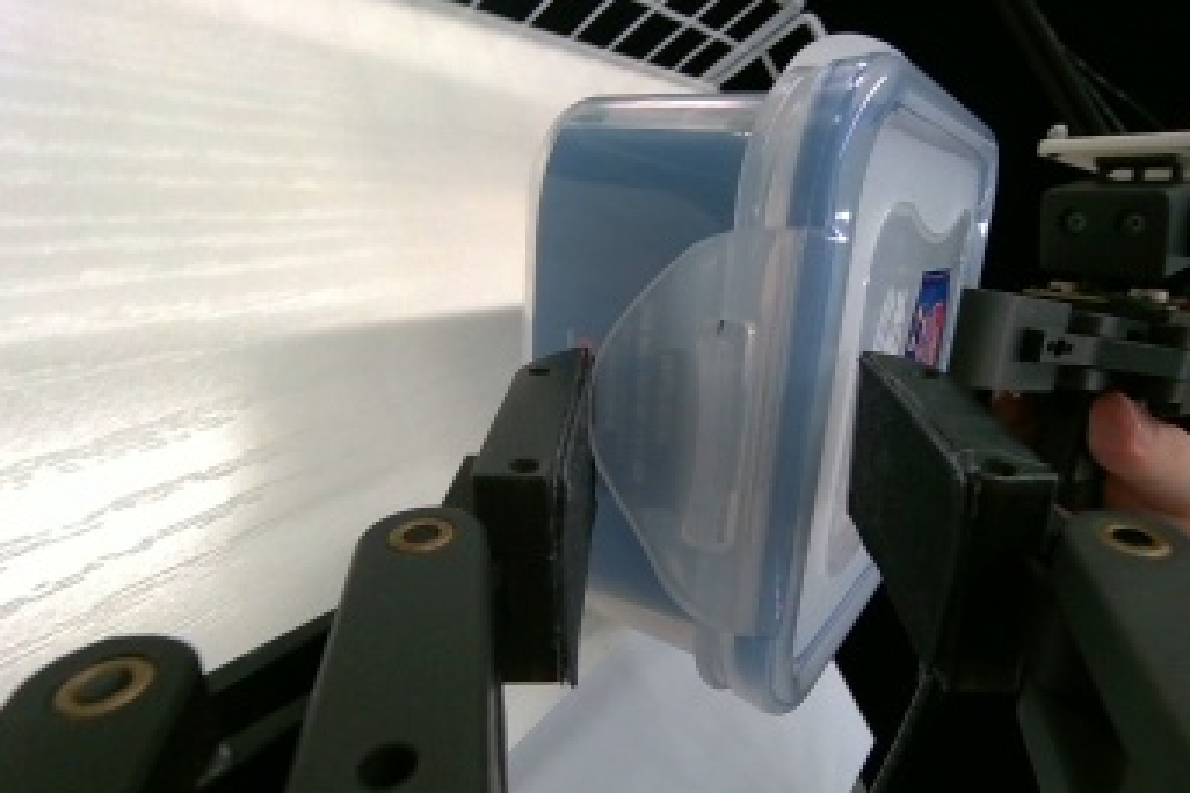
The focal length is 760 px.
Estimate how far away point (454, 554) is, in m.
0.069
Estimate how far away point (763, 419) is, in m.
0.101
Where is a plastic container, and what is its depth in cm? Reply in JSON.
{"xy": [760, 231], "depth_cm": 9.7}
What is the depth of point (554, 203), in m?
0.126
